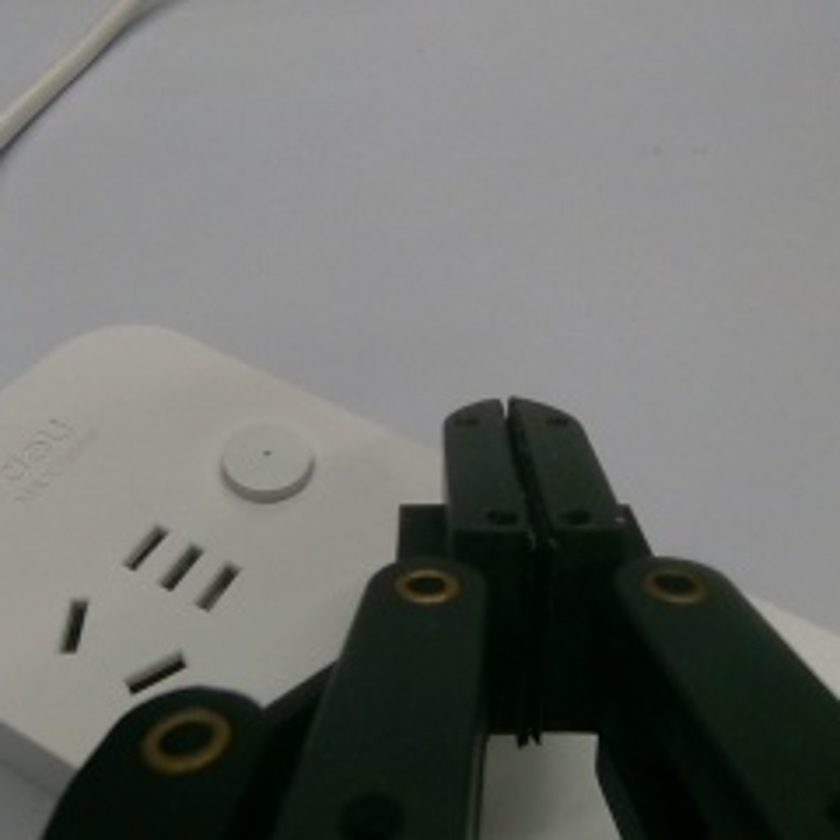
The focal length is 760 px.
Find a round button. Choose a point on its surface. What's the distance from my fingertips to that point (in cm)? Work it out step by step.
Where the fingertips would meet: pixel (492, 471), depth ≈ 11.4 cm
Round button: pixel (271, 456), depth ≈ 12.2 cm
Forward = object depth - fingertip depth = 12.2 - 11.4 = 0.8 cm
Right of the fingertips ≈ -3.5 cm
Down from the fingertips ≈ -0.2 cm
Straight-line distance = sqrt(forward^2 + right^2 + down^2) = sqrt(0.8^2 + (-3.5)^2 + (-0.2)^2) = 3.6 cm
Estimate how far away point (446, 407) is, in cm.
17.7
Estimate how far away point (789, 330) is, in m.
0.210
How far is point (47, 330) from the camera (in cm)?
17.8
